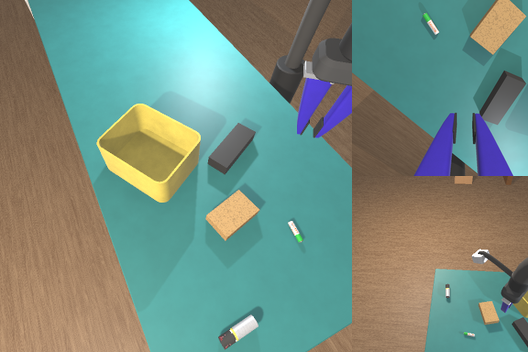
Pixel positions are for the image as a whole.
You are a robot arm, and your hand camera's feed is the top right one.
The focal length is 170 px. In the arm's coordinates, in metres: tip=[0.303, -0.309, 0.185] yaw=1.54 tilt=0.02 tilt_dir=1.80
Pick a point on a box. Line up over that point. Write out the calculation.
Box: at (497, 25)
Going straight down, the gripper lands at: (463, 55)
Offset right in the picture ≈ 0.065 m
Offset up in the picture ≈ 0.068 m
Picture right, in the arm's axes = (cos(yaw), sin(yaw)) = (cos(1.54), sin(1.54)) = (0.031, 1.000)
Picture up, in the arm's axes = (-sin(yaw), cos(yaw)) = (-1.000, 0.031)
Move = offset right × picture right + offset up × picture up = 0.065 × (0.031, 1.000) + 0.068 × (-1.000, 0.031) = (-0.066, 0.067) m
Target = tip + move = (0.303, -0.309) + (-0.066, 0.067) = (0.237, -0.242) m
Distance to move = √((-0.066)² + 0.067²) = 0.094 m
Lined up already (within 0.02 m)? 0.094 ≥ 0.02, so no
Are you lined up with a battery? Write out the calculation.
Battery: at (430, 23)
Going straight down, the gripper lands at: (463, 55)
Offset right in the picture ≈ -0.067 m
Offset up in the picture ≈ 0.068 m
Picture right, in the arm's axes = (cos(yaw), sin(yaw)) = (cos(1.54), sin(1.54)) = (0.031, 1.000)
Picture up, in the arm's axes = (-sin(yaw), cos(yaw)) = (-1.000, 0.031)
Move = offset right × picture right + offset up × picture up = -0.067 × (0.031, 1.000) + 0.068 × (-1.000, 0.031) = (-0.070, -0.065) m
Target = tip + move = (0.303, -0.309) + (-0.070, -0.065) = (0.233, -0.374) m
Distance to move = √((-0.070)² + (-0.065)²) = 0.096 m
Lined up (within 0.02 m)? 0.096 ≥ 0.02, so no
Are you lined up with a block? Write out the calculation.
Block: at (502, 97)
Going straight down, the gripper lands at: (463, 55)
Offset right in the picture ≈ 0.093 m
Offset up in the picture ≈ -0.094 m
Picture right, in the arm's axes = (cos(yaw), sin(yaw)) = (cos(1.54), sin(1.54)) = (0.031, 1.000)
Picture up, in the arm's axes = (-sin(yaw), cos(yaw)) = (-1.000, 0.031)
Move = offset right × picture right + offset up × picture up = 0.093 × (0.031, 1.000) + (-0.094) × (-1.000, 0.031) = (0.097, 0.090) m
Target = tip + move = (0.303, -0.309) + (0.097, 0.090) = (0.400, -0.219) m
Distance to move = √(0.097² + 0.090²) = 0.132 m
Lined up (within 0.02 m)? 0.132 ≥ 0.02, so no
